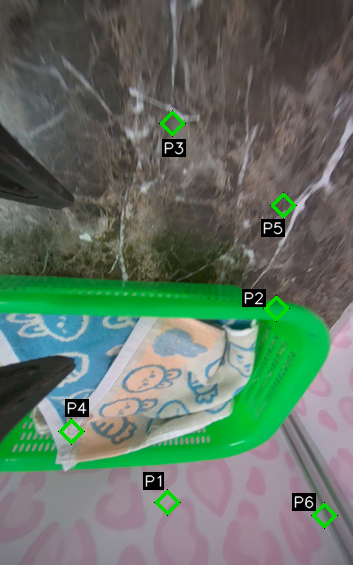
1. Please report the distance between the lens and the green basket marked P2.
6.0 in
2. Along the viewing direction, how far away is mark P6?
12.1 in
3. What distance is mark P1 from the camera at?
12.1 in
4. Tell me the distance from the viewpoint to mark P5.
8.2 in
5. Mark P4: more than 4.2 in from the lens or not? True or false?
true
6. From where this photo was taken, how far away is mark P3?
6.6 in
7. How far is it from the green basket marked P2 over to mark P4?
11.1 in
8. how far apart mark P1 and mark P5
17.7 in
